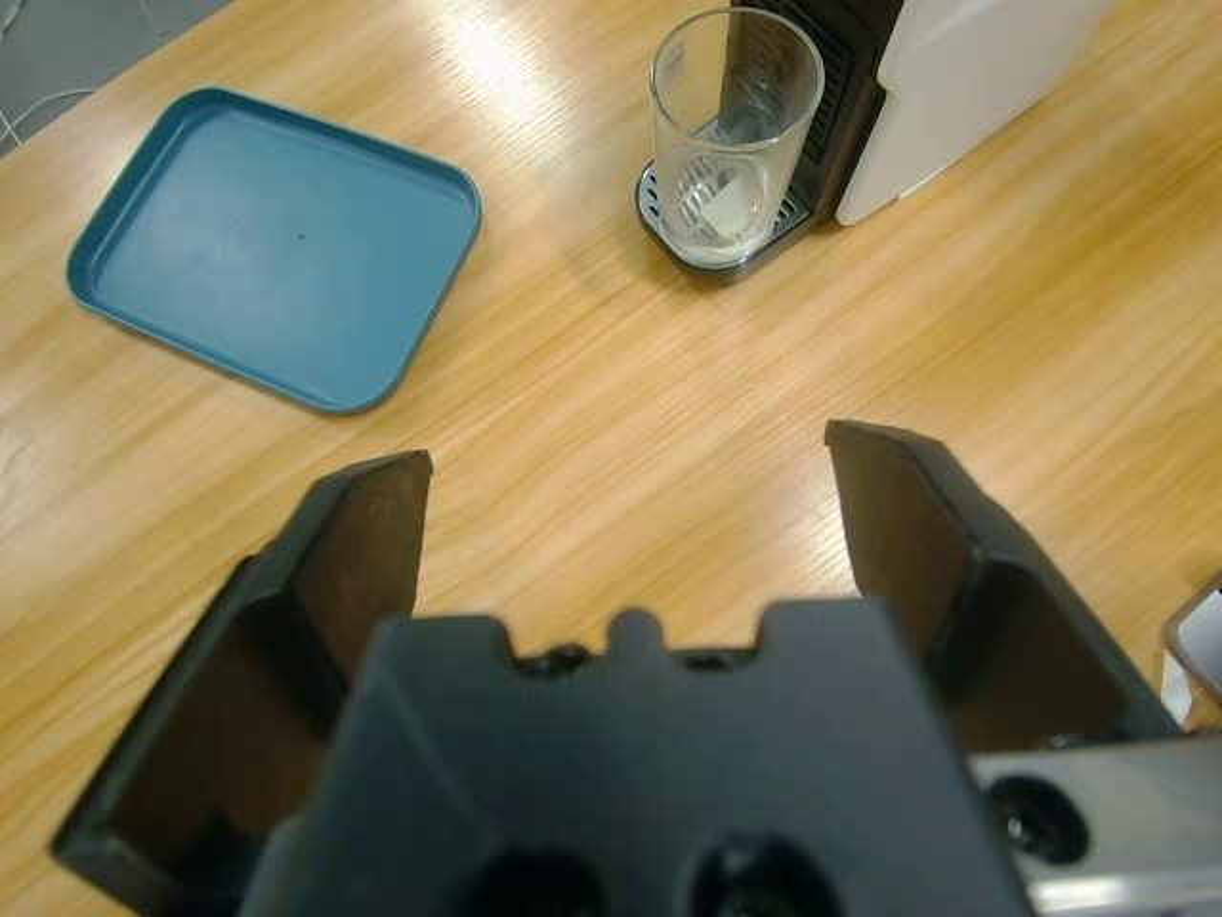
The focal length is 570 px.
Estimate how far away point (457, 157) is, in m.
0.361
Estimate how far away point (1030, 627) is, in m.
0.072
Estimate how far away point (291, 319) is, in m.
0.343
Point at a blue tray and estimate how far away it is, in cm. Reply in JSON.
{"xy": [277, 243], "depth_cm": 35.3}
